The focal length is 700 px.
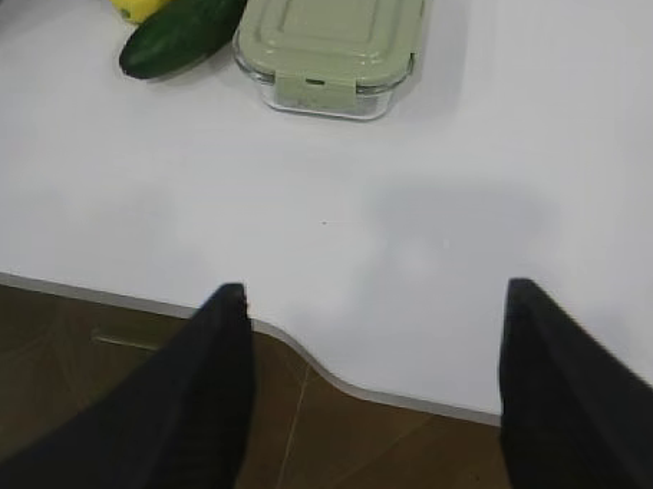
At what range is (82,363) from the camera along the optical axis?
3.943 ft

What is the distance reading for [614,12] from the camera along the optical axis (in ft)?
1.537

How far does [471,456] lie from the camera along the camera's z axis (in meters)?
1.108

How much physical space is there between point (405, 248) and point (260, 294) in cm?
8.2

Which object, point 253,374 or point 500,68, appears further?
point 500,68

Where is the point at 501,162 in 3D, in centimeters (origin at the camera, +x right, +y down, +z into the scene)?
(10.4, -4.8, 41.0)

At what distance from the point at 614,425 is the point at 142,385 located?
5.5 centimetres

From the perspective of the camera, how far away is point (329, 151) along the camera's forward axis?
0.421 meters

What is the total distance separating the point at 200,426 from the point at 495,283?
300 mm

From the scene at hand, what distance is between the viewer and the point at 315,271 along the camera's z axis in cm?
38.2

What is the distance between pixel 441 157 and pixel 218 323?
330 mm

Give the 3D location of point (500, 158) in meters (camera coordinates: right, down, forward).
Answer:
(0.104, -0.051, 0.412)

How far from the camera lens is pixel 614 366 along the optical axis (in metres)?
0.089

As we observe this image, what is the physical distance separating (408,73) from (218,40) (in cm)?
13.6

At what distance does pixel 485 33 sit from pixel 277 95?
0.157m

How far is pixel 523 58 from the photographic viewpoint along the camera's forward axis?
451mm

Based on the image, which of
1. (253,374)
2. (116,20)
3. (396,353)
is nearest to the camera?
(253,374)

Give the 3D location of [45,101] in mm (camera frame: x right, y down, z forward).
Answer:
(-175, -90, 451)

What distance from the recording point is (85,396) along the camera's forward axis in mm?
1176

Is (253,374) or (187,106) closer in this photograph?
(253,374)

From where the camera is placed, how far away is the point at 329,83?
0.386 metres

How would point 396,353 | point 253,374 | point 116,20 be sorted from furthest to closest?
point 116,20, point 396,353, point 253,374

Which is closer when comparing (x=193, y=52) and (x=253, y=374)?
(x=253, y=374)
